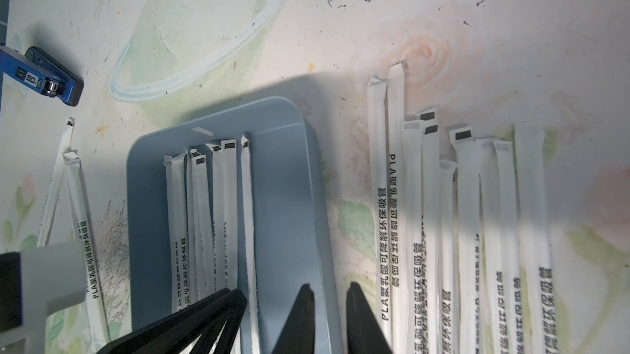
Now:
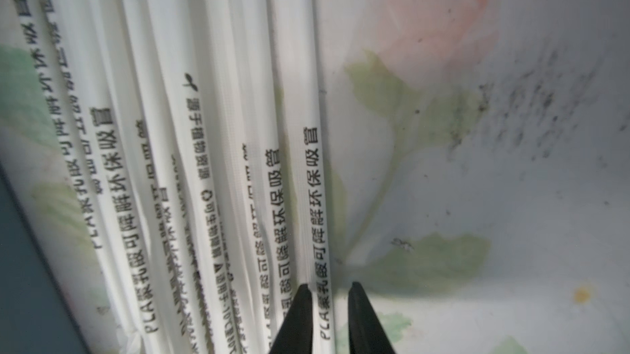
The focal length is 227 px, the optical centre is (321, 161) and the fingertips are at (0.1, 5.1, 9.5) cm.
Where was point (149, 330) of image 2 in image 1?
out of view
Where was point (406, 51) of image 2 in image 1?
[612, 228]
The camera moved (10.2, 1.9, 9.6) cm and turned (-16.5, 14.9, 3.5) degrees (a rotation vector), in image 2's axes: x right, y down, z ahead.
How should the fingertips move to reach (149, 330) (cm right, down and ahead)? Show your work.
In image 1: out of view, so can't triangulate
Depth ~ 9.9 cm
Right of the camera ~ -7.6 cm
Down from the camera ~ 6.9 cm
From the fingertips = (right, down, depth) - fingertips = (-7.6, 6.9, 9.9) - (0.1, 5.1, 9.5) = (-7.7, 1.8, 0.4) cm
If I closed now, would that point be between the fingertips? no
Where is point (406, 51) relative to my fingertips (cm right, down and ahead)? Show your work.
In image 1: (612, 228)
Lens distortion: small, but non-square pixels can throw off triangulation
Depth ~ 8.1 cm
Right of the camera ~ 3.0 cm
Down from the camera ~ -3.6 cm
From the fingertips = (right, down, depth) - fingertips = (3.0, -3.6, 8.1) - (0.1, 5.1, 9.5) = (2.9, -8.7, -1.4) cm
If I closed now, would that point be between the fingertips? no
